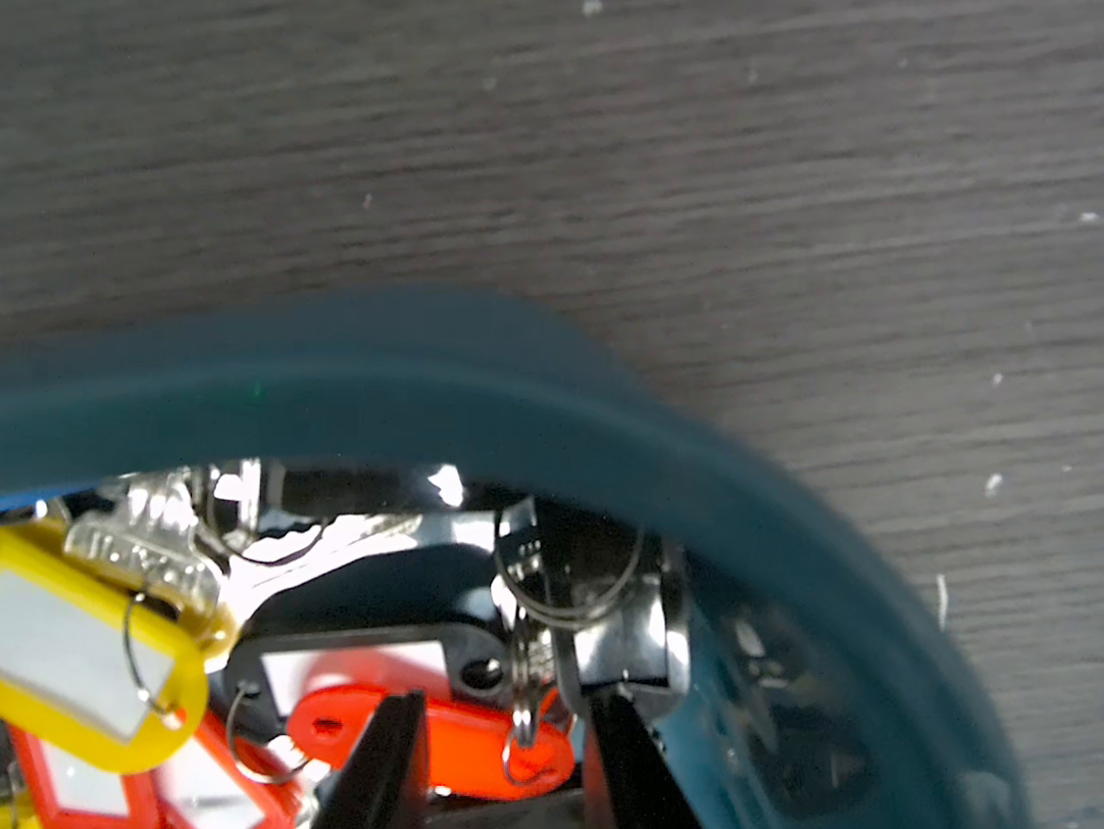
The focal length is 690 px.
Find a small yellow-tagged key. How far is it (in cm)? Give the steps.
Location: (6, 626)
Endpoints: (6, 721), (91, 575)
Size in the image = sqrt((91 - 6)^2 + (721 - 575)^2) = 169 px
Physical size ≈ 2.5 cm
Depth = focal length * physical size / size in the image = 690 * 2.5 / 169 = 10.2 cm
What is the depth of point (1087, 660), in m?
0.122
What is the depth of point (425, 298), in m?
0.101
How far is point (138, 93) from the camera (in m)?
0.095
